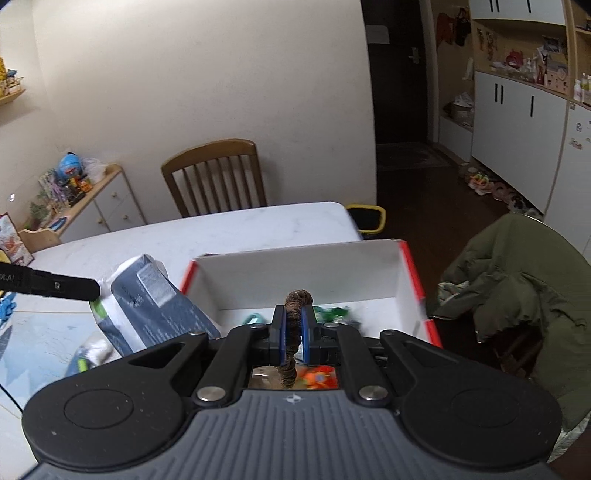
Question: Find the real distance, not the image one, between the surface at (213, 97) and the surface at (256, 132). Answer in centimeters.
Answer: ~26.4 centimeters

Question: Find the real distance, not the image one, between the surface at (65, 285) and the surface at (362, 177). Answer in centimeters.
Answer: ~135.6 centimeters

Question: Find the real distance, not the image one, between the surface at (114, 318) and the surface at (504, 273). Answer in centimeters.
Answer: ~66.3 centimeters

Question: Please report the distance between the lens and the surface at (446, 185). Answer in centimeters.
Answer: ~200.6 centimeters

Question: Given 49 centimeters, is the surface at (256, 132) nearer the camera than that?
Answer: nope

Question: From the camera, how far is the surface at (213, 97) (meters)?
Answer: ~1.061 meters

